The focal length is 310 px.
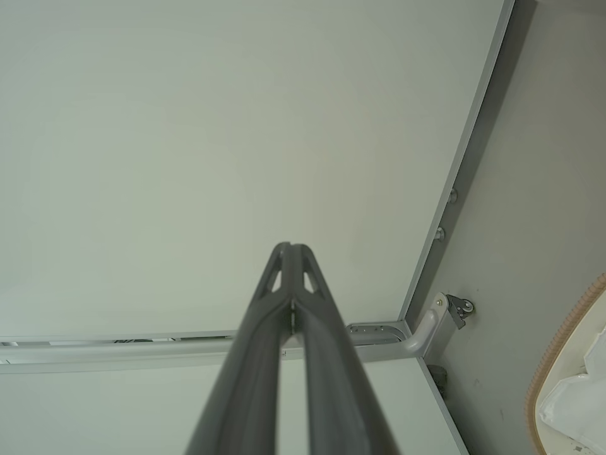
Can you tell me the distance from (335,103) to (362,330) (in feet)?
2.125

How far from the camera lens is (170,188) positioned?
2.037 feet

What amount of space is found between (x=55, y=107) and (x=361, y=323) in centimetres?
89.3

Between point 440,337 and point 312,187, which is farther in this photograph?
point 440,337

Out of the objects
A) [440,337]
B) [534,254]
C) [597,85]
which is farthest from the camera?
[440,337]

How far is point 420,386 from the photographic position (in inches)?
29.74

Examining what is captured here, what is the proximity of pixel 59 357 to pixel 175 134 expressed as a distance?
64.2 cm

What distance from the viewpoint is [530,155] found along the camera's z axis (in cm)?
57.6

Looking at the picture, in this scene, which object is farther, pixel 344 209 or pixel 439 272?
pixel 439 272

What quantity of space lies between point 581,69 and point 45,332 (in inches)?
49.98

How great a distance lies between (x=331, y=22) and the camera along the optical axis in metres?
0.507

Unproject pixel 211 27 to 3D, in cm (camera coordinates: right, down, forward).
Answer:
(-14.8, -32.5, 48.6)

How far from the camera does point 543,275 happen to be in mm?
555

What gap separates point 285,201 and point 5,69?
1.790ft

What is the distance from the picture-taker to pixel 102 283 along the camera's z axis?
2.344 ft

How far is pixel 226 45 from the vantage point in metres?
0.504

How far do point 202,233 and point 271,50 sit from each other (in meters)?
0.398

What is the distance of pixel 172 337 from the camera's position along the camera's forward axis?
2.800ft

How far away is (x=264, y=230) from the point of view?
710 millimetres

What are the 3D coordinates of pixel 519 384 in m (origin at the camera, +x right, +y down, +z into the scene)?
(0.414, 0.301, 0.608)

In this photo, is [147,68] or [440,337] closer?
[147,68]

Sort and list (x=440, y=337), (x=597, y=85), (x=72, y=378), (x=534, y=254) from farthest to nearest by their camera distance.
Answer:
1. (x=440, y=337)
2. (x=72, y=378)
3. (x=534, y=254)
4. (x=597, y=85)

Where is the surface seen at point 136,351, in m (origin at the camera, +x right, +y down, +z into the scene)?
(-0.423, 0.317, 0.755)
